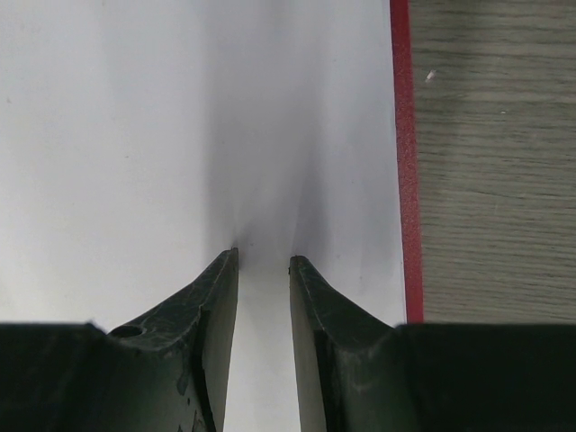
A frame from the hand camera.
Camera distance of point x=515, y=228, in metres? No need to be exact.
Roughly 0.14 m.
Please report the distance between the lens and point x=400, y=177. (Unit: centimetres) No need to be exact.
About 14 cm.
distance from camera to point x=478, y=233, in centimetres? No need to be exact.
Around 14 cm.
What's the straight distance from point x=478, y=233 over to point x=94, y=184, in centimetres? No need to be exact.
Somewhere around 15 cm.
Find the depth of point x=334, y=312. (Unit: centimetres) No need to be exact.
9 cm or so.
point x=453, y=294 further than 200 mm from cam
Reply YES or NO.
NO
